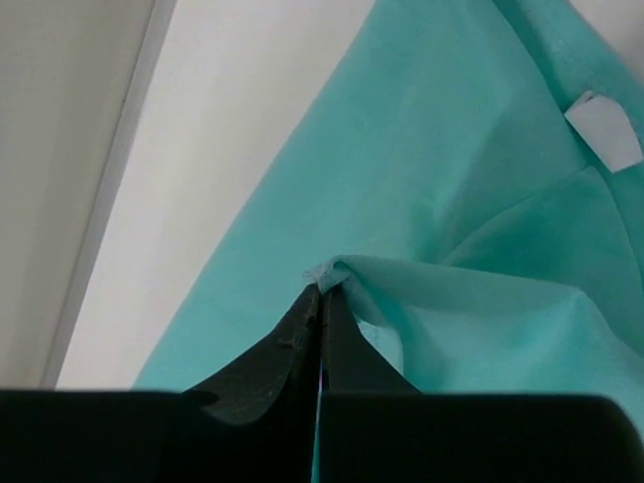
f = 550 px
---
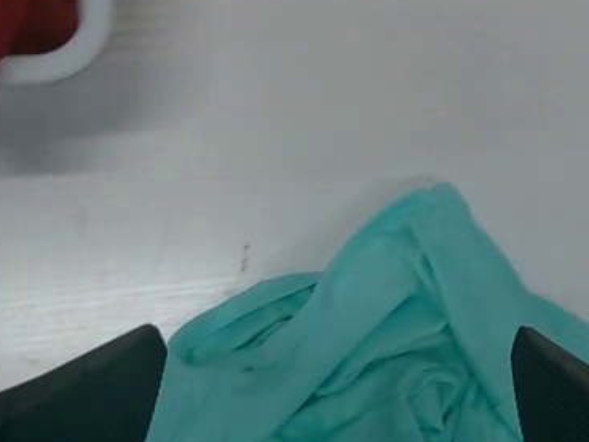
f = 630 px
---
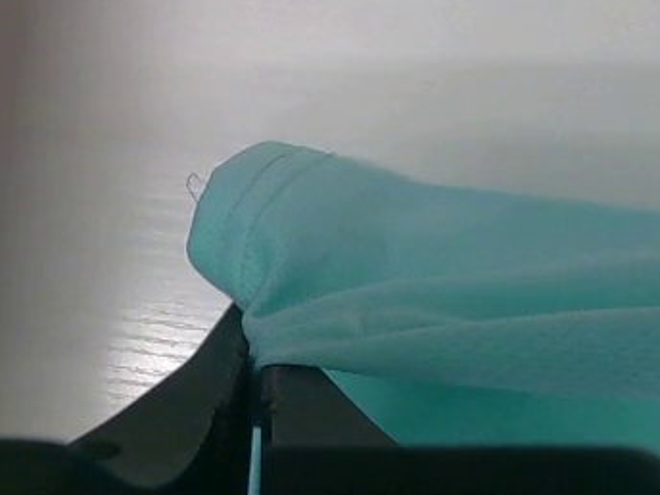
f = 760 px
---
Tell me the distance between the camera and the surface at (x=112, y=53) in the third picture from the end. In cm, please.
About 34.2 centimeters.
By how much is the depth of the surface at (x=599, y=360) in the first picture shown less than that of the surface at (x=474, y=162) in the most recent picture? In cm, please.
2.7 centimeters.
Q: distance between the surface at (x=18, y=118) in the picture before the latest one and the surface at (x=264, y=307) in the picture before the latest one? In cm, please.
About 19.9 centimeters.
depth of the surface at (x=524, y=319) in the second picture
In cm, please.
About 40.2 centimeters.
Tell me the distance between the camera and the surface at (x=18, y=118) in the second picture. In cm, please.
About 42.7 centimeters.
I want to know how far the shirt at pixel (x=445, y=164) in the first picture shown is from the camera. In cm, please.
About 22.0 centimeters.
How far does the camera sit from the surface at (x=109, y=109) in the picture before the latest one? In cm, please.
About 43.3 centimeters.
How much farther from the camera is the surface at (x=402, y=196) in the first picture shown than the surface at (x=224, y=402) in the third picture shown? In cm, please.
14.7 centimeters.
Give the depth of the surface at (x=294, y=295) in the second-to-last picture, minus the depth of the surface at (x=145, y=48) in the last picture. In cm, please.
19.9 centimeters.
